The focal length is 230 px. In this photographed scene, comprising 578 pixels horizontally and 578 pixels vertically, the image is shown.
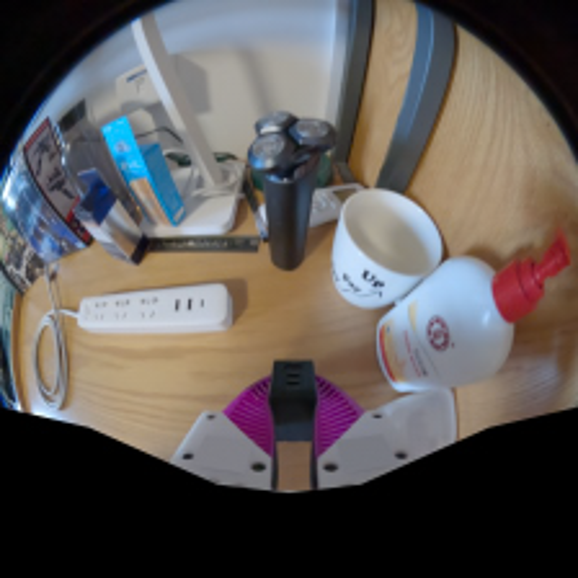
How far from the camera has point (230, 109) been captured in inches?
10.67

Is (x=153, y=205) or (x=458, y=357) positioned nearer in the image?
(x=458, y=357)

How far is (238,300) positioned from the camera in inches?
9.35

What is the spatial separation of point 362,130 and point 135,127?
385 millimetres

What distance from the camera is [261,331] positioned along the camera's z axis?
22.4 cm

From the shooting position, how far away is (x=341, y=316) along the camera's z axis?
0.231 m

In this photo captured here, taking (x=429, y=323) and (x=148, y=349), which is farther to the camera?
(x=148, y=349)

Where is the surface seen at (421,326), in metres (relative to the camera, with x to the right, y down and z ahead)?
(0.090, 0.026, 0.133)

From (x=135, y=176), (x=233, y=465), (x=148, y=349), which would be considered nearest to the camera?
(x=233, y=465)

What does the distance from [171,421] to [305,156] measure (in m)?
0.264

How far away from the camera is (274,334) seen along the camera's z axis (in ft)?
0.732

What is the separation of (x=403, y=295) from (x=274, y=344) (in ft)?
0.429

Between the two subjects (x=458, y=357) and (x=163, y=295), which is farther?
(x=163, y=295)

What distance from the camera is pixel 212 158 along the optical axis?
0.770 ft

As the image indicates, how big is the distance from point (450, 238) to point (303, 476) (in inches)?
10.25

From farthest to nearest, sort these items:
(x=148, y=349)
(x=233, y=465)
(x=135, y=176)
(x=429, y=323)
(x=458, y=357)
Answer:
(x=148, y=349) → (x=135, y=176) → (x=429, y=323) → (x=458, y=357) → (x=233, y=465)

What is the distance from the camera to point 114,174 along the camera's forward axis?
198mm

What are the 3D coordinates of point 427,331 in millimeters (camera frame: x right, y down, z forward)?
(91, 29, 127)

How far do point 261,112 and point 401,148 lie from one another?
0.256 meters

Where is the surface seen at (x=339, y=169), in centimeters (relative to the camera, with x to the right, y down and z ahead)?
(8.5, -20.4, 34.3)

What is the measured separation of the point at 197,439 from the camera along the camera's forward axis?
74 millimetres

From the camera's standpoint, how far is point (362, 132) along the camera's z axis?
0.277m

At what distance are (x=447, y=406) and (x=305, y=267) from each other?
219 mm
